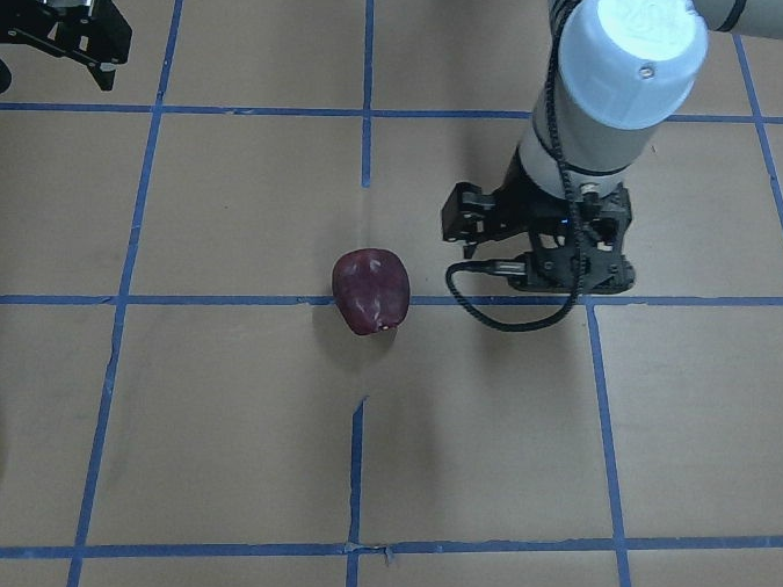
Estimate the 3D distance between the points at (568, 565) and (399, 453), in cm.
18.4
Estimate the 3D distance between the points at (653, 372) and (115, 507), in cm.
53.6
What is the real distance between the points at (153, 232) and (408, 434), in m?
0.352
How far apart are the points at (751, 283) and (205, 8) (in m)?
0.736
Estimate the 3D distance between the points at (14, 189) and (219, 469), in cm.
39.6
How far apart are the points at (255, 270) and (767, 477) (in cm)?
55.3
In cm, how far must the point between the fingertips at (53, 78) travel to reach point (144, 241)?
29.0
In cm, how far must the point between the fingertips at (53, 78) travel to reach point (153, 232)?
29.1
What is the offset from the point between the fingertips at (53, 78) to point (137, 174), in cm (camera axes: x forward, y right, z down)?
29.2, -4.1, 7.2
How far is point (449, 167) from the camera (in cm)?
94.2
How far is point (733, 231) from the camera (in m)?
0.916
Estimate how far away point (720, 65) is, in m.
1.035
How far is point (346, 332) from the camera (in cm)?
83.0
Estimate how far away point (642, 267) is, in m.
0.895
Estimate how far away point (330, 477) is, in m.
0.766
